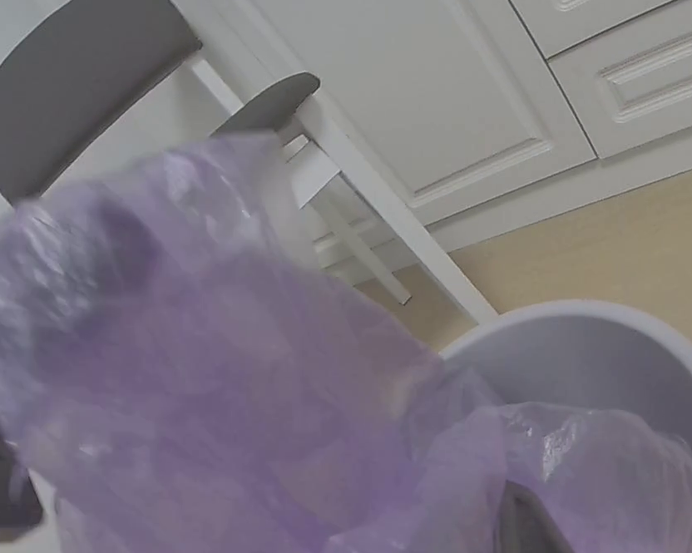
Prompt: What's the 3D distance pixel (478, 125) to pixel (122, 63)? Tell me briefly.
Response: ~559 mm

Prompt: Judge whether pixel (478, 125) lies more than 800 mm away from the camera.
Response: no

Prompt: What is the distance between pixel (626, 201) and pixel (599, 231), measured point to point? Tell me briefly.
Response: 72 mm or so.

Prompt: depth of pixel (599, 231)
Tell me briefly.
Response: About 581 mm from the camera.

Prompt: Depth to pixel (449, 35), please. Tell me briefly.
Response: 537 mm or so.

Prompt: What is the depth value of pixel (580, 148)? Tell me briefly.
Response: Roughly 566 mm from the viewpoint.

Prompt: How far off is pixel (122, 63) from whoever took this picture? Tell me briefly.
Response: Approximately 614 mm.

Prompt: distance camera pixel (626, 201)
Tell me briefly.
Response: Depth: 575 mm.

